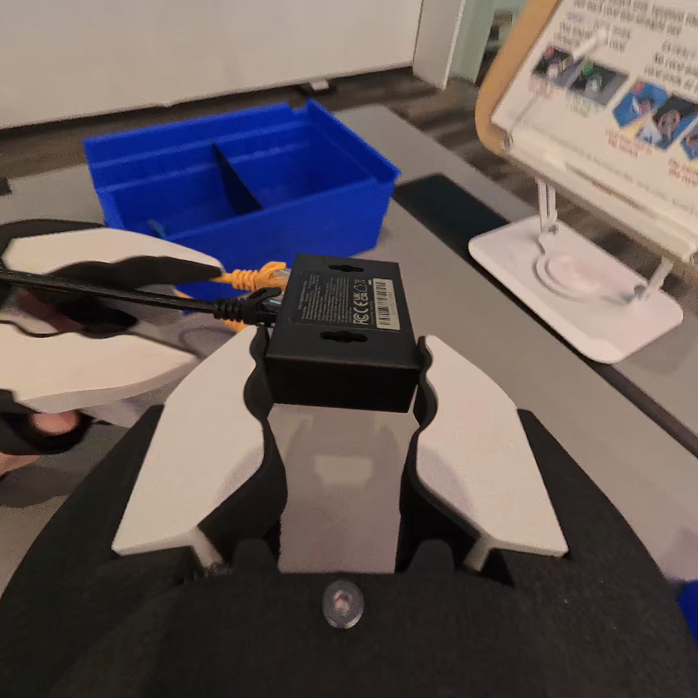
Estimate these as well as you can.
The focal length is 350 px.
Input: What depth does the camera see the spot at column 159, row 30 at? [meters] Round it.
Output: about 2.10 meters
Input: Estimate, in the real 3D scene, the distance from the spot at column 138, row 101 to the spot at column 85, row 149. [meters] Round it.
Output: about 2.52 meters
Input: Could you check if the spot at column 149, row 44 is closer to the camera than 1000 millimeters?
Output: no
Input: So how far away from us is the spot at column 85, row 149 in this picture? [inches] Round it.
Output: about 15 inches
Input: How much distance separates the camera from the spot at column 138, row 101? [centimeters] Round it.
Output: about 225 centimeters
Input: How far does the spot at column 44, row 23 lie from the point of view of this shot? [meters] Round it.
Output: about 1.85 meters
